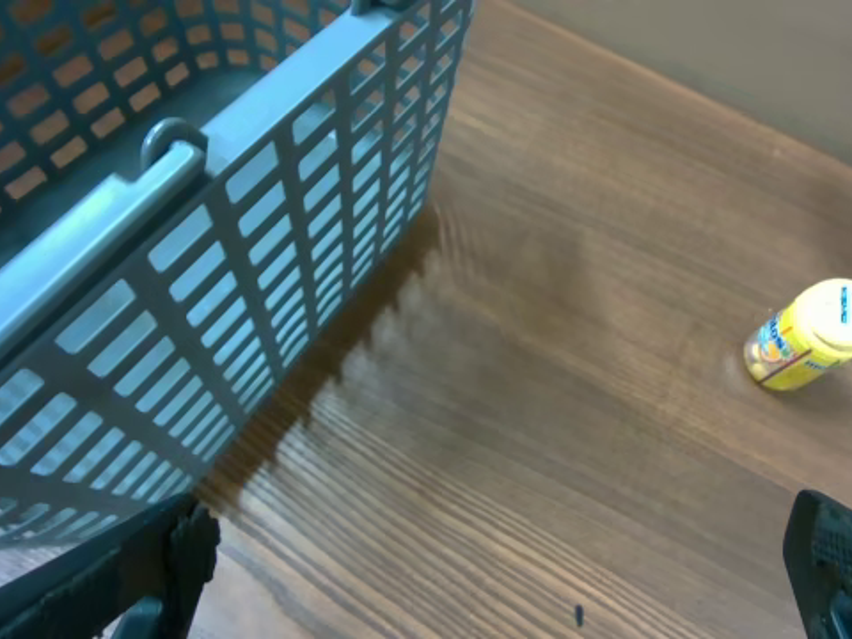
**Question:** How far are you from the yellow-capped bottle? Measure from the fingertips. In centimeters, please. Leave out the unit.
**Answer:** 38

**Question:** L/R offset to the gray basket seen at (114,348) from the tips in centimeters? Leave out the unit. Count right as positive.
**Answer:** -13

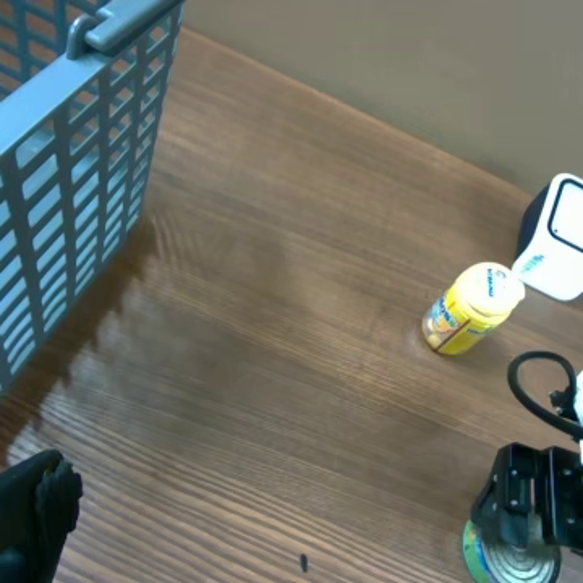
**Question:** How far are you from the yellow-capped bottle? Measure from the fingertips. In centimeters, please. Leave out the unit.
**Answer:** 39

